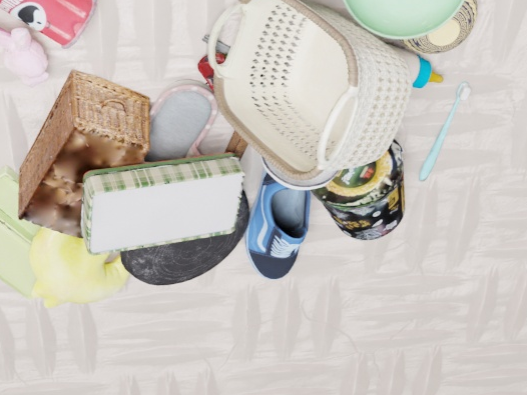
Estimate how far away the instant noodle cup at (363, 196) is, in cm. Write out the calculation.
Opposite edges: (316, 198), (402, 148)
Physical size across the line of sight ≈ 13.8 cm
Apparent size = √((402 - 316)² + (198 - 148)²) = 99 px
Focal length ≈ 920 px
Depth = focal length · physical size / apparent size = 920 · 13.8 / 99 = 128.2 cm
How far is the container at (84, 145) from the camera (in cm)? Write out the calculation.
Opposite edges: (123, 86), (47, 228)
Physical size across the line of sight ≈ 21.0 cm
Apparent size = √((123 - 47)² + (228 - 86)²) = 161 px
Depth = focal length · physical size / apparent size = 920 · 21.0 / 161 = 120.0 cm
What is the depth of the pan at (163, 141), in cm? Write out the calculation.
Opposite edges: (203, 89), (159, 285)
Physical size across the line of sight ≈ 27.8 cm
Apparent size = √((203 - 159)² + (285 - 89)²) = 201 px
Depth = focal length · physical size / apparent size = 920 · 27.8 / 201 = 127.2 cm
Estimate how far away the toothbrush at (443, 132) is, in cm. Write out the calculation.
Opposite edges: (467, 82), (422, 181)
Physical size across the line of sight ≈ 15.5 cm
Apparent size = √((467 - 422)² + (181 - 82)²) = 109 px
Depth = focal length · physical size / apparent size = 920 · 15.5 / 109 = 130.8 cm
